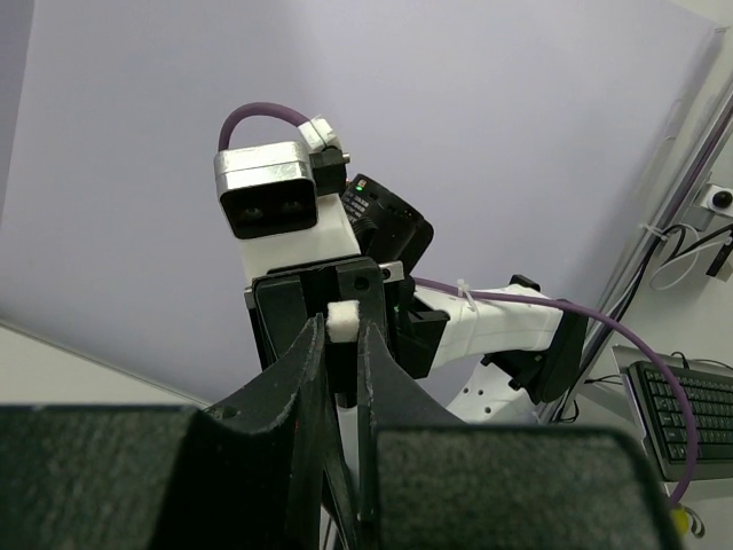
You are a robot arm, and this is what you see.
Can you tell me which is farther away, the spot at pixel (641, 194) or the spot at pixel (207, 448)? The spot at pixel (641, 194).
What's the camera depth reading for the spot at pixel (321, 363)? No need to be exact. 11 cm.
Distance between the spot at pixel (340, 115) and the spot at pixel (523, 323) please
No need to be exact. 44 cm.
